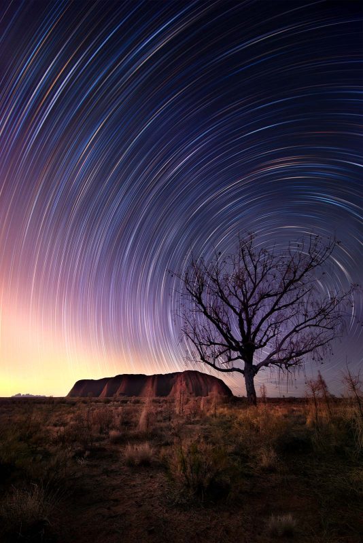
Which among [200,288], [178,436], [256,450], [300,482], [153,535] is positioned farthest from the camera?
[200,288]

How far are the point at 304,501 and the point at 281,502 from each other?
34cm

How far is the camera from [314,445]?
6.29m

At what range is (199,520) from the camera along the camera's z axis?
362 centimetres

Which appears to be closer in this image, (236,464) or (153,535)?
(153,535)

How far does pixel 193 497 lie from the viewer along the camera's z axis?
415 centimetres

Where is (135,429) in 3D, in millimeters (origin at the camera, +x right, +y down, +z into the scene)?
(-1666, 5737, 9672)

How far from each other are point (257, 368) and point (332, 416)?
23.0ft

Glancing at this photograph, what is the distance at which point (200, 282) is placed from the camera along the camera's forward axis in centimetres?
1673

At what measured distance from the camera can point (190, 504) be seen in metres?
4.01

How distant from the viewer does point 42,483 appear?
4.25 metres

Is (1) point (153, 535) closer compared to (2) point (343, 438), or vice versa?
(1) point (153, 535)

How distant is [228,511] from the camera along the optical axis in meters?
3.82

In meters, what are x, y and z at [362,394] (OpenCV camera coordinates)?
(4.57, 3.11, 6.72)

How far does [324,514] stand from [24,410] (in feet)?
66.5

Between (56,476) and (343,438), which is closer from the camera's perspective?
(56,476)

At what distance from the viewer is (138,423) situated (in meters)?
10.5

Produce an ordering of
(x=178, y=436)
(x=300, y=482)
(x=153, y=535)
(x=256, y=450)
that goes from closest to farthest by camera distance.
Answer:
(x=153, y=535)
(x=300, y=482)
(x=256, y=450)
(x=178, y=436)

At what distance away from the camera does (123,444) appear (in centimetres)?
788

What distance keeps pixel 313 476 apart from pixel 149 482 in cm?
302

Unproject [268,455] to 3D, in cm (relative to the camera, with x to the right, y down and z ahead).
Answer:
(187, 394, 571)

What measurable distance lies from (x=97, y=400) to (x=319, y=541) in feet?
105

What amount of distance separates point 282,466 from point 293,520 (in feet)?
7.62
